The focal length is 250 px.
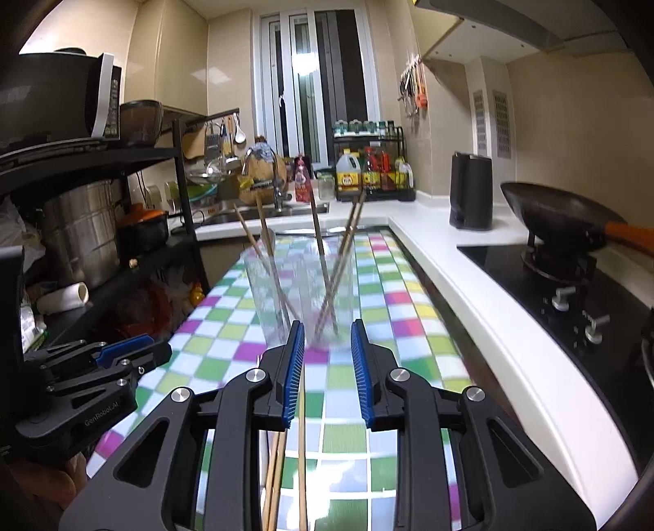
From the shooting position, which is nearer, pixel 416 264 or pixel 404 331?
pixel 404 331

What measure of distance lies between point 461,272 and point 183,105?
146.2 cm

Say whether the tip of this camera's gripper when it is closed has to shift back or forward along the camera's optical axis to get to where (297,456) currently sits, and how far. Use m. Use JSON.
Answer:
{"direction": "forward", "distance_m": 0.078}

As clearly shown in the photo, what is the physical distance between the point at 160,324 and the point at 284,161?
1106 mm

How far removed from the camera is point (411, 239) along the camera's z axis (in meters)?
0.647

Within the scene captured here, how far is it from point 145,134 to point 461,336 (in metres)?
1.077

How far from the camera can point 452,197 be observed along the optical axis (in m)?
0.691

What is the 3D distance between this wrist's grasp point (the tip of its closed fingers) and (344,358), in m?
0.240

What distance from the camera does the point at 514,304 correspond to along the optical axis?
32.3cm

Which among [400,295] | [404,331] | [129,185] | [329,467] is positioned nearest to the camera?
[329,467]

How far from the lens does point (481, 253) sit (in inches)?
20.21

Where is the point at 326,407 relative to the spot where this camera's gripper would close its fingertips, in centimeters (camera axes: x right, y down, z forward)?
(-0.1, 13.2, 14.2)

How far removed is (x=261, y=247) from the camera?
1.139ft

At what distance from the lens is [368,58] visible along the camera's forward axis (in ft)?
3.785

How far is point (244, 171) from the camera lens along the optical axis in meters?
1.128

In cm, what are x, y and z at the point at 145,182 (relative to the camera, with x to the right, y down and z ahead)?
(-95.0, -44.7, 100.6)

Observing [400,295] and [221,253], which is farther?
[221,253]

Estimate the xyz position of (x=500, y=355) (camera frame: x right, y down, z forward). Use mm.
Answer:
(214, 108, 240)

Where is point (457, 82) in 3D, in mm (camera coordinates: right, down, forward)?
(575, -817, 766)

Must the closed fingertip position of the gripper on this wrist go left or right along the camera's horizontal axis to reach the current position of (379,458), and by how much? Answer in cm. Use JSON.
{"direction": "right", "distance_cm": 5.3}

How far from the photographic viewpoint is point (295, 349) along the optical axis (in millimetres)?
98

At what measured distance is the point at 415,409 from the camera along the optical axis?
0.200 ft

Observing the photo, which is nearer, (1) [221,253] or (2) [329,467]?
(2) [329,467]

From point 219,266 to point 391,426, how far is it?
3.576ft

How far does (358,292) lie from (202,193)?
116.3 cm

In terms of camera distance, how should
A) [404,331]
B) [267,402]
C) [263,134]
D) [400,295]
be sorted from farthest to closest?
[263,134] → [400,295] → [404,331] → [267,402]

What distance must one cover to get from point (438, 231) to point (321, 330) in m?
0.523
